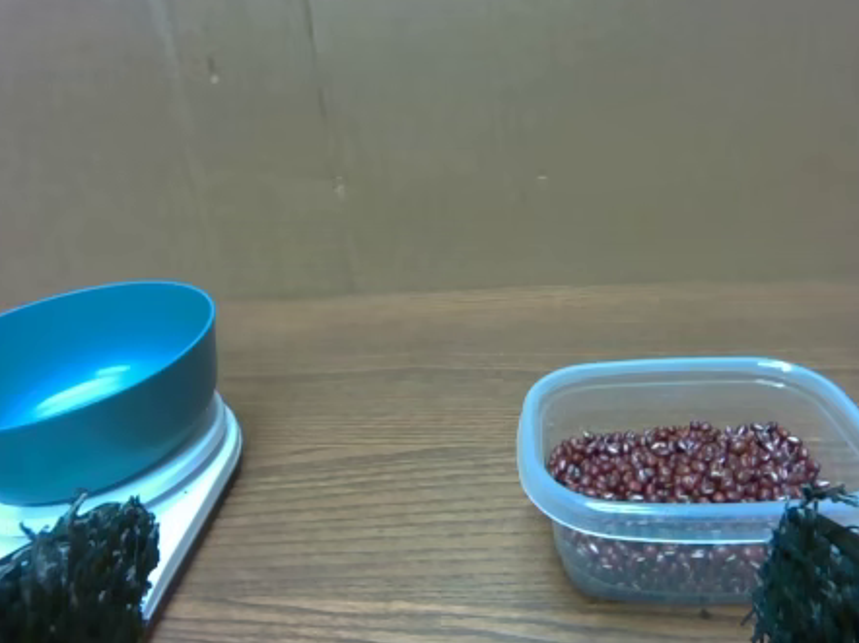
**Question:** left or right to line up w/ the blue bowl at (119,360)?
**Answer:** left

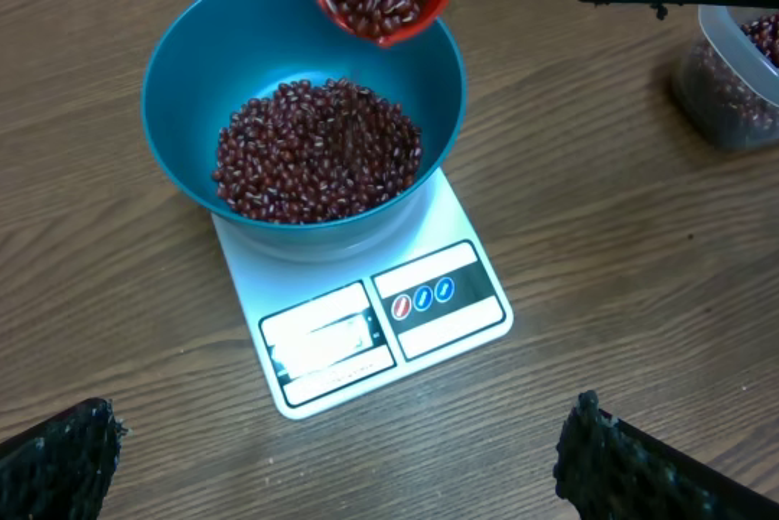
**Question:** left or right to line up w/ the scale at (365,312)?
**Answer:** right

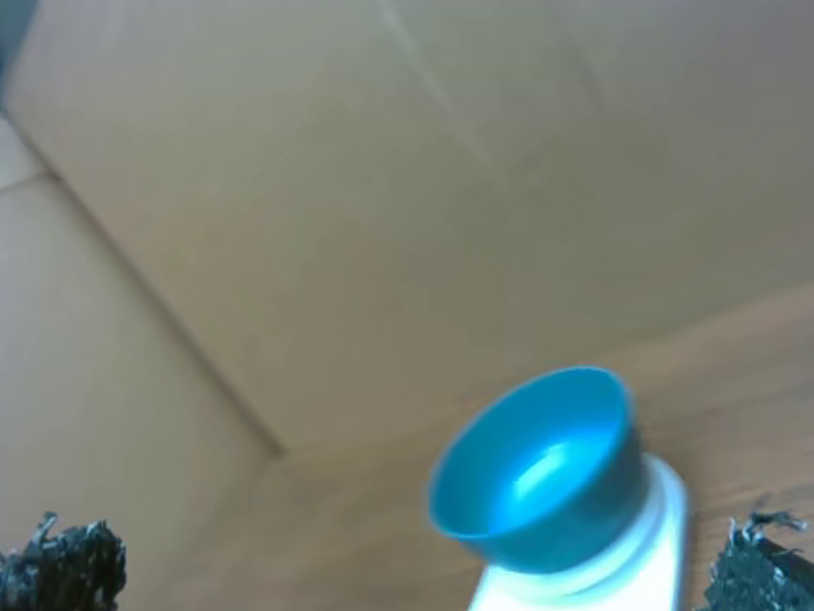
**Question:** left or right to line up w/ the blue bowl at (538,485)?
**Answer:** right

